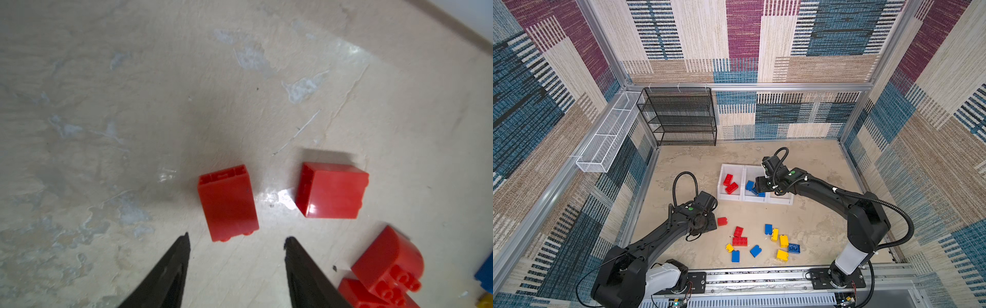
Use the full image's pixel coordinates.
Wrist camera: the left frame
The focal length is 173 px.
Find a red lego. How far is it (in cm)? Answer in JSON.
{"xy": [227, 203], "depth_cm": 10.5}
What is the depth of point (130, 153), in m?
0.106
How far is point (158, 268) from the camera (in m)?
0.070
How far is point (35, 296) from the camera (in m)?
0.121
